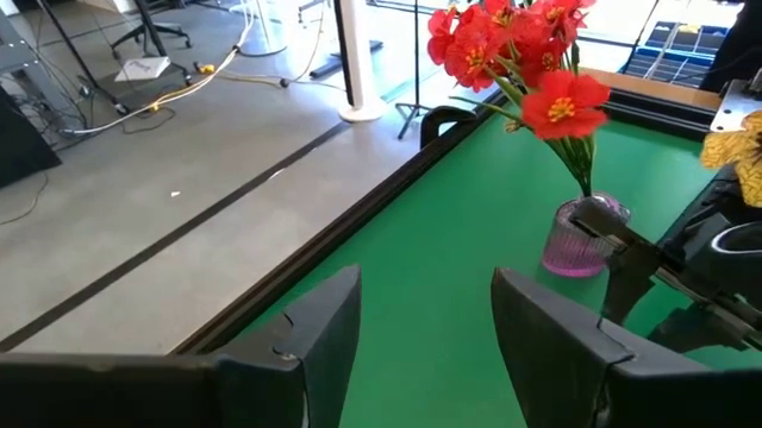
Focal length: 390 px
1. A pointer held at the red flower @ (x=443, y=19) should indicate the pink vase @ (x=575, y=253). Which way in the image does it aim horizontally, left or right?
right
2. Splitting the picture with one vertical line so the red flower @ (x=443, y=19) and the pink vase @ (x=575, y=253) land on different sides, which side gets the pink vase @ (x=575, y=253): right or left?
right
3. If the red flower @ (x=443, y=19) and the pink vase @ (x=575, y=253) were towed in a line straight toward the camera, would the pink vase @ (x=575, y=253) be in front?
no
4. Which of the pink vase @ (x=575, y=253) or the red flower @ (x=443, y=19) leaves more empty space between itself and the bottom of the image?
the red flower
